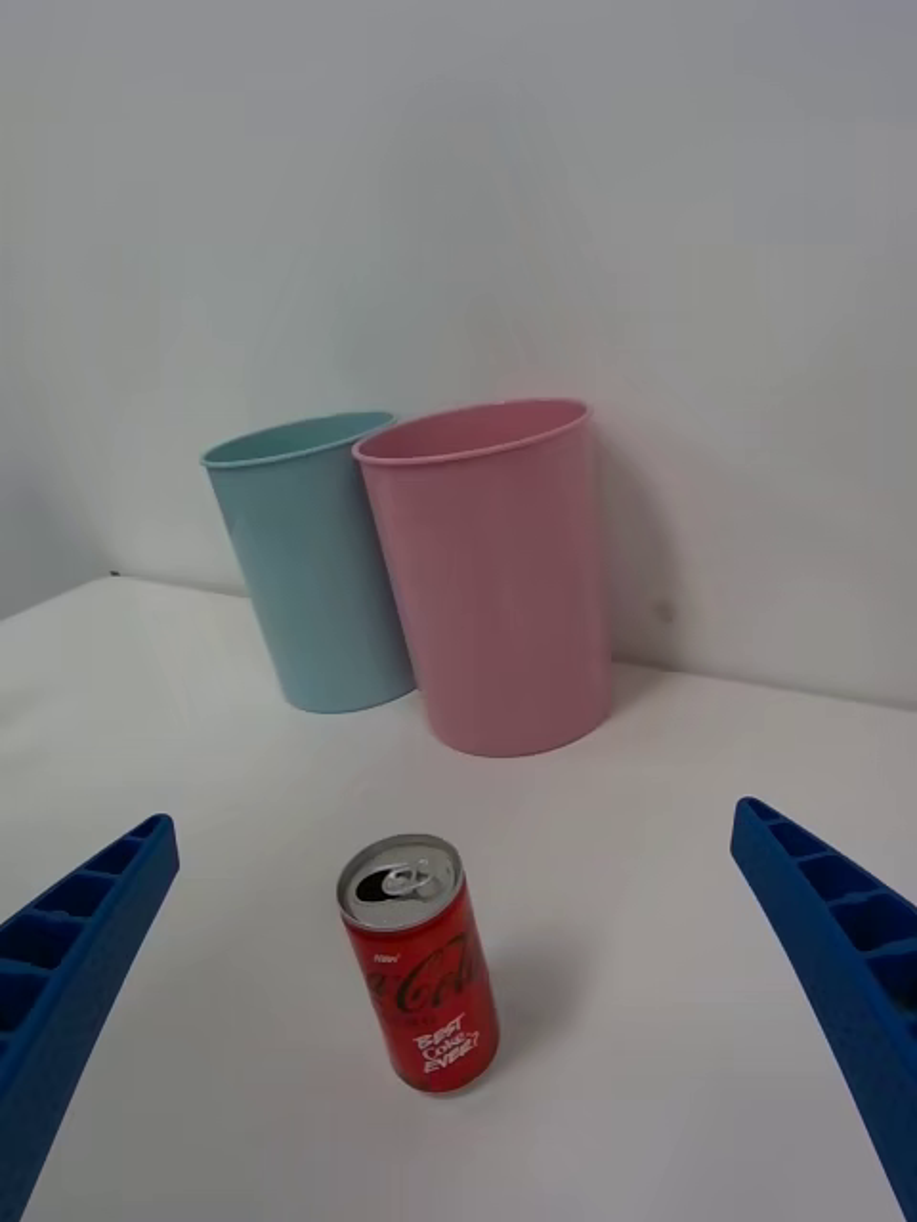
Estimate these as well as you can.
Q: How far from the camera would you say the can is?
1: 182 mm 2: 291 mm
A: 2
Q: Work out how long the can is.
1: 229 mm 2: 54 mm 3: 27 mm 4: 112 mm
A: 4
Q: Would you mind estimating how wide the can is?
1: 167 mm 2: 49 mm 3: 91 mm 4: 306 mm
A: 2
